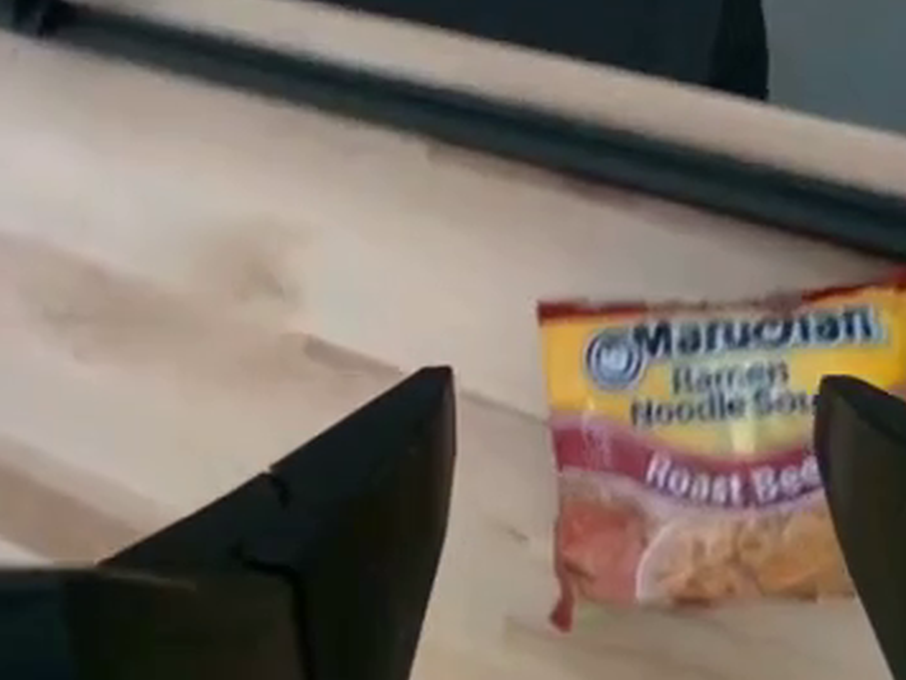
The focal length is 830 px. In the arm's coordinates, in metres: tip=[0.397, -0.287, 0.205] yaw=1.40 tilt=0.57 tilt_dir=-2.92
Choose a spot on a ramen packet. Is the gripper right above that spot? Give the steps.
Ramen packet: pixel (696, 525)
Where the gripper would land: (720, 406)
Offset right in the image ~ -0.009 m
Offset up in the image ~ -0.038 m
Image right, in the arm's axes = (cos(yaw), sin(yaw)) = (cos(1.40), sin(1.40)) = (0.170, 0.985)
Image up, in the arm's axes = (-sin(yaw), cos(yaw)) = (-0.985, 0.170)
Move = offset right * image right + offset up * image up = -0.009 * (0.170, 0.985) + (-0.038) * (-0.985, 0.170) = (0.036, -0.015) m
New position = tip + move = (0.397, -0.287) + (0.036, -0.015) = (0.433, -0.302) m
Length of the move = sqrt(0.036**2 + (-0.015)**2) = 0.039 m
Lined up (within 0.02 m)? 0.039 >= 0.02, so no
